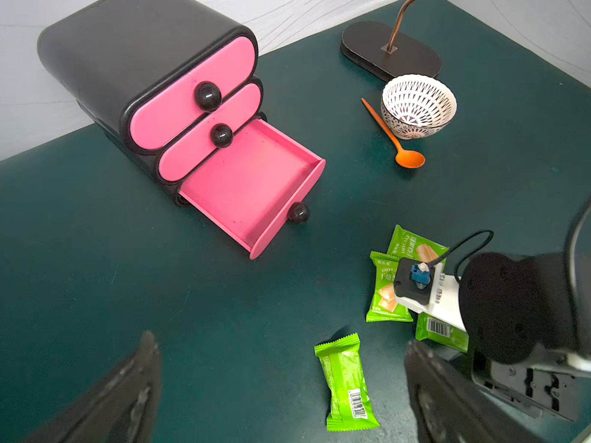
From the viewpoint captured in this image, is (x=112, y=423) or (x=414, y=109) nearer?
(x=112, y=423)

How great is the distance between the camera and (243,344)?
30.7 centimetres

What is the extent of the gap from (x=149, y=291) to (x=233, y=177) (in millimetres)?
191

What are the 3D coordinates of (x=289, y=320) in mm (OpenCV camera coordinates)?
(-9, 118, 319)

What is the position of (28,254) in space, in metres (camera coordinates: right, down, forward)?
(-0.400, 0.047, 0.353)

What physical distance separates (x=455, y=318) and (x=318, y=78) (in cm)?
45.6

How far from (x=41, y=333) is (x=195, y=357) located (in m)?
0.21

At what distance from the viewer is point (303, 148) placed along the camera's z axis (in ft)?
1.22

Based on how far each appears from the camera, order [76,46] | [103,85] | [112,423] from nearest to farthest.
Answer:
[112,423]
[103,85]
[76,46]

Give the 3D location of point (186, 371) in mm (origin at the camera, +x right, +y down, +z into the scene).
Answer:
(-132, 169, 296)

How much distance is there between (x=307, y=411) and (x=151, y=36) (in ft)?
1.42

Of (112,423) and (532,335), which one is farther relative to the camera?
(532,335)

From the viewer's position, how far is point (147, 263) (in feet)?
1.14

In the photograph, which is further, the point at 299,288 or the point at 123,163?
the point at 123,163

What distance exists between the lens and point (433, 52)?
0.51 meters

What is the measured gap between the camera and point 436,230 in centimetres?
36.6

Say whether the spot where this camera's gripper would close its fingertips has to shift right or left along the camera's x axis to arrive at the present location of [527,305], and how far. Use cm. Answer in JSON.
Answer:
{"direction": "right", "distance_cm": 14.0}

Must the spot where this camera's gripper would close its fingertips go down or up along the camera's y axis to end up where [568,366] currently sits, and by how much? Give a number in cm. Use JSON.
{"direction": "down", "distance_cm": 2.1}

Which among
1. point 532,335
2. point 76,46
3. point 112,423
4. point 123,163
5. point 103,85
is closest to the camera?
point 112,423

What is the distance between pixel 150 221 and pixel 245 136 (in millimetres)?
194

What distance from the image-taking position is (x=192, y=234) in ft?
1.20

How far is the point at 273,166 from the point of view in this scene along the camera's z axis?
387 mm

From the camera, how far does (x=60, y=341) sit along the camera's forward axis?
0.31 meters

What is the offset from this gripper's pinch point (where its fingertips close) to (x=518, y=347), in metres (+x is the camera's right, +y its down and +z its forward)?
(0.134, 0.021, 0.056)

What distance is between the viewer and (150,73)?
0.793ft

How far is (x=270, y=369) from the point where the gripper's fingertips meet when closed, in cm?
23.3

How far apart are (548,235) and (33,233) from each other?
2.497 feet
